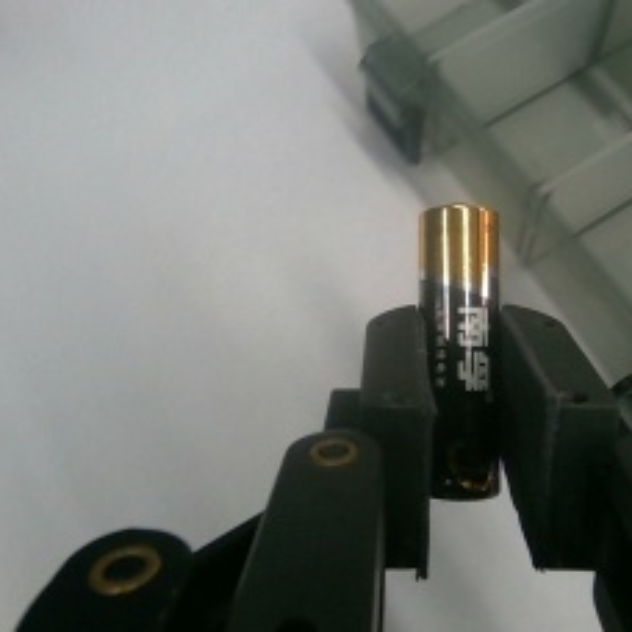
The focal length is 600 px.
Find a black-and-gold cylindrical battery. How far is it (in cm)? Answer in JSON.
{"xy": [458, 228], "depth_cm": 9.0}
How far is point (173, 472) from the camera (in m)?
0.169
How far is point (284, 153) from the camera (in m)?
0.200
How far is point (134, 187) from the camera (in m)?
0.200
